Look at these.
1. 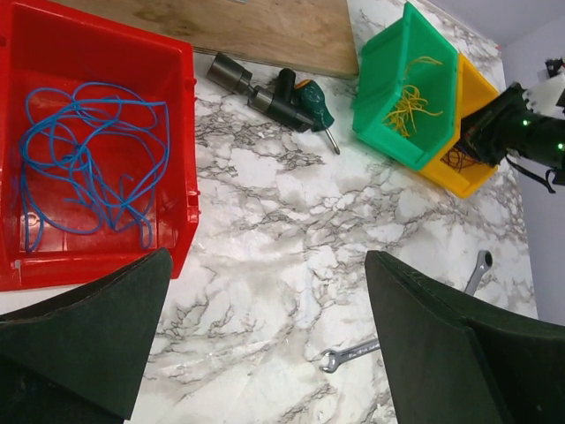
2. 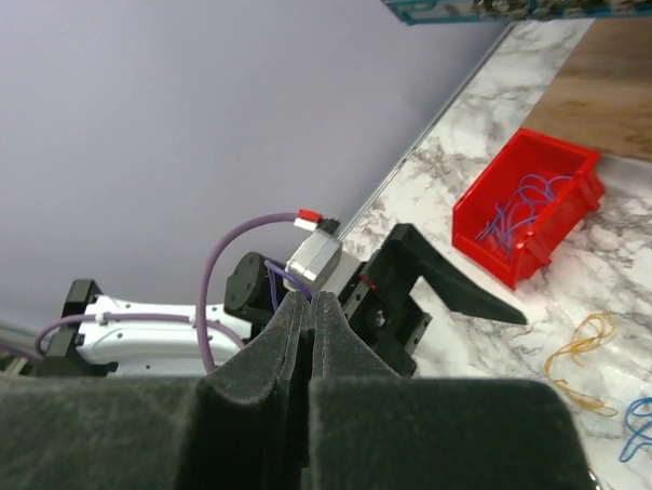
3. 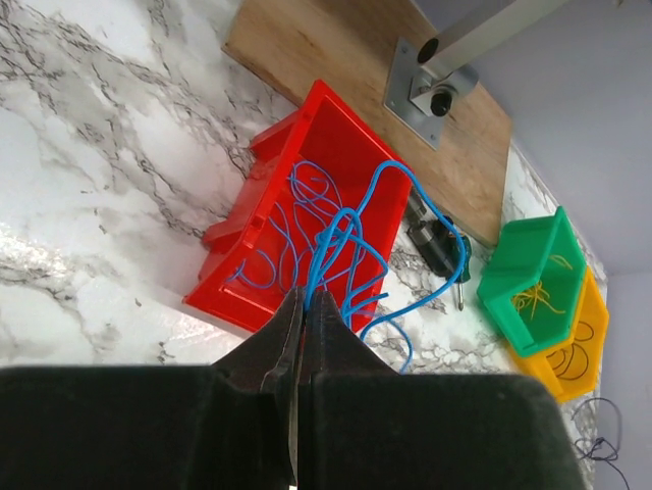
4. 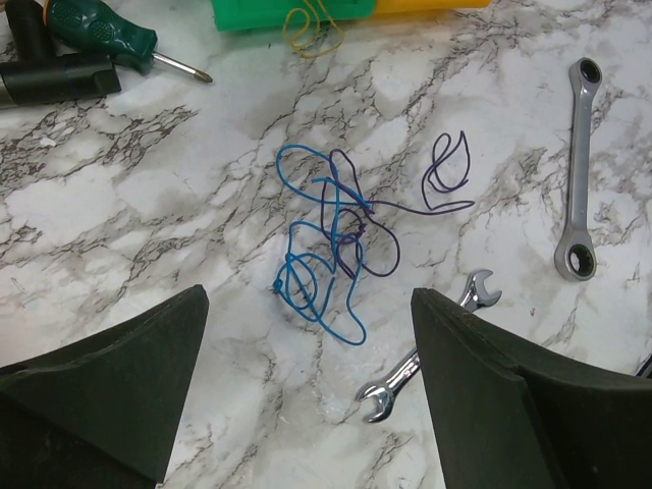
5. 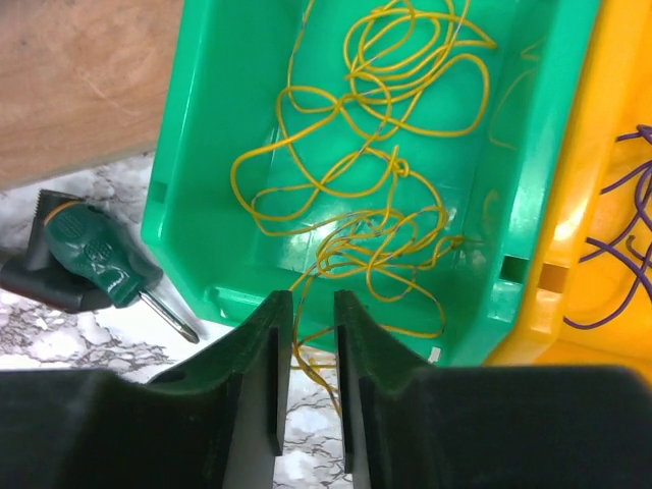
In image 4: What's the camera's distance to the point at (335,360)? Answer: Approx. 26.8 cm
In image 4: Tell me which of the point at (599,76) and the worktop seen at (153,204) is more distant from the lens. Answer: The point at (599,76)
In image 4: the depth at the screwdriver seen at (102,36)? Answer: Approx. 23.7 cm
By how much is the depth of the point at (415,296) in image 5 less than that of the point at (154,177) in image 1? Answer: 11.8 cm
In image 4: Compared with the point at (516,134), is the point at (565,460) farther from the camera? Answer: Nope
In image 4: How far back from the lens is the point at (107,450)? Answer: Approx. 8.0 cm
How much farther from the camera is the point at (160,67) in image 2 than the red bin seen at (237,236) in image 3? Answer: 36.3 cm
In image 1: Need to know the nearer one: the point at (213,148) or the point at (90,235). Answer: The point at (90,235)
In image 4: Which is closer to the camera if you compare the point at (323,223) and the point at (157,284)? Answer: The point at (157,284)
